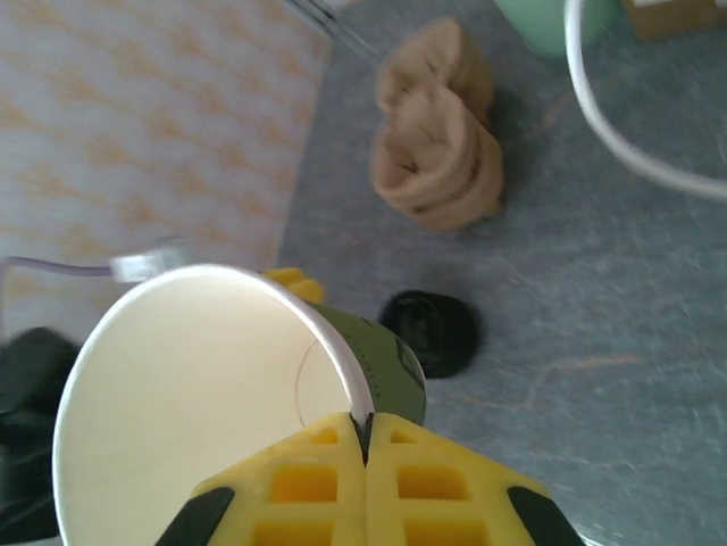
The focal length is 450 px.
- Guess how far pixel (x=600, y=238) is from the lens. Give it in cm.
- About 40.9 centimeters
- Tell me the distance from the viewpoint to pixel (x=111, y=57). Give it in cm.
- About 64.2 centimeters
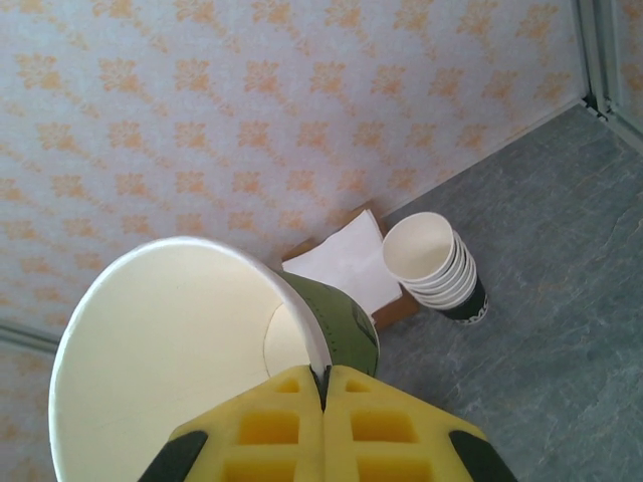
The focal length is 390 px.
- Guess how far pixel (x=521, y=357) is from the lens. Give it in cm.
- About 50.5 centimeters
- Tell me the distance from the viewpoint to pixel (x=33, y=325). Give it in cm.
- About 87.1 centimeters
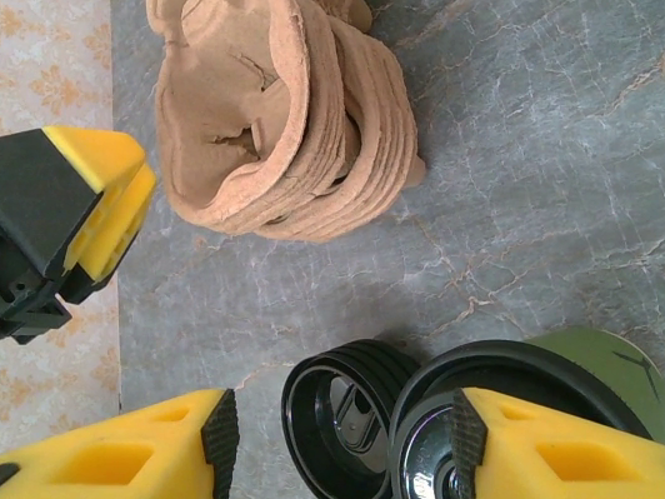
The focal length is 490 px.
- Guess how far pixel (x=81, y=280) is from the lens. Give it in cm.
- About 23.9 centimeters
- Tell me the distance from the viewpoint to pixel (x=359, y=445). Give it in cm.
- About 28.8 centimeters
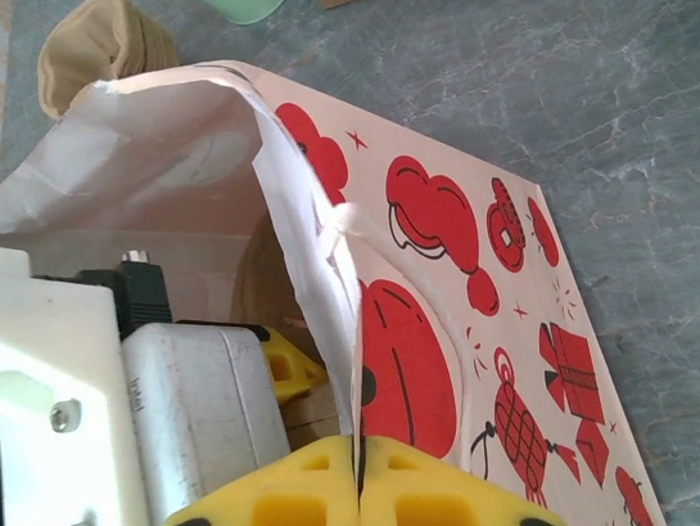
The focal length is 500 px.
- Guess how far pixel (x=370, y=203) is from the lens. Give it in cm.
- About 13.1 centimeters
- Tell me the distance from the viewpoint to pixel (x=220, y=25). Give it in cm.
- About 48.2 centimeters
